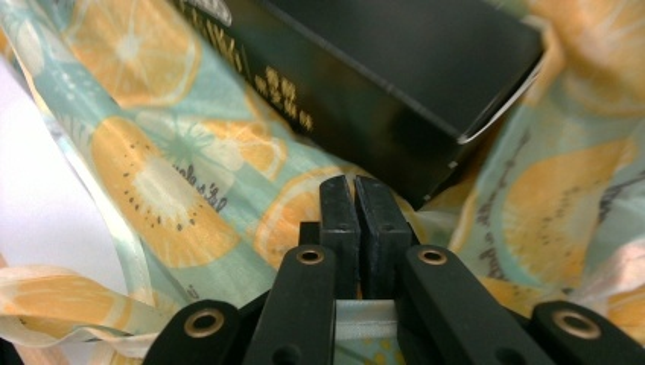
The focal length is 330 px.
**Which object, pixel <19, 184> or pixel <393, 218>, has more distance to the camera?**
From the camera's viewpoint, the farther of pixel <19, 184> and pixel <393, 218> is pixel <19, 184>.

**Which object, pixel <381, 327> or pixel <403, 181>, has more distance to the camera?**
From the camera's viewpoint, the farther of pixel <381, 327> and pixel <403, 181> is pixel <403, 181>.

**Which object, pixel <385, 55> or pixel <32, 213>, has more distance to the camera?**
From the camera's viewpoint, the farther of pixel <385, 55> and pixel <32, 213> is pixel <32, 213>.

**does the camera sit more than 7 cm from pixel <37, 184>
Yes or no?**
yes

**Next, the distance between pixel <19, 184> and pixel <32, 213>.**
The distance separating pixel <19, 184> and pixel <32, 213> is roughly 1.4 cm.

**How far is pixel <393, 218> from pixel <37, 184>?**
The vector from pixel <393, 218> to pixel <37, 184> has a length of 13.1 cm.

